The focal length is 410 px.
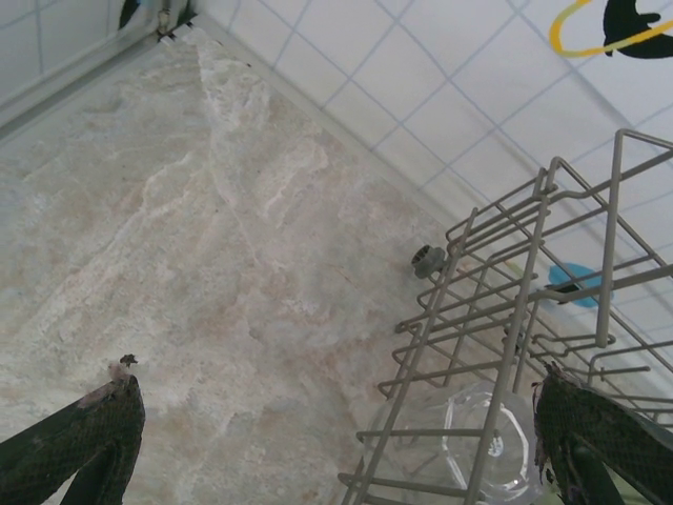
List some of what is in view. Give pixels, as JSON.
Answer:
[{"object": "clear glass", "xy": [504, 450]}]

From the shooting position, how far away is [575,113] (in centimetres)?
36.9

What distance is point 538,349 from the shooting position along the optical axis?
1.565 ft

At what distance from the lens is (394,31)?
0.38 metres

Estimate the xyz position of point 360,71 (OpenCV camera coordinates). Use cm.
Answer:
(2.6, -18.9, 42.4)

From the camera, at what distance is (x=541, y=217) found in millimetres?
268

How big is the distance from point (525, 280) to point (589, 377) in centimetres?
32.4

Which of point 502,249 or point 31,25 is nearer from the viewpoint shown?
point 31,25

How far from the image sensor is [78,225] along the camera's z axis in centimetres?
28.6

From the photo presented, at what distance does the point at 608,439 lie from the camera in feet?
0.23

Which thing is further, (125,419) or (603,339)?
(603,339)

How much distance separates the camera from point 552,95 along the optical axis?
1.203ft

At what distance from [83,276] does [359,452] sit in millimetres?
240

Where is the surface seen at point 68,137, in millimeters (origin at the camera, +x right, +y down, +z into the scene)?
(-200, -88, 306)

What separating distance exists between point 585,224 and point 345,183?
0.883 ft

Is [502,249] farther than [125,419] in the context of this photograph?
Yes

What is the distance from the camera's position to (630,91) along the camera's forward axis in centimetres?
34.0

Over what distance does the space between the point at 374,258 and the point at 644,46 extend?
10.77 inches
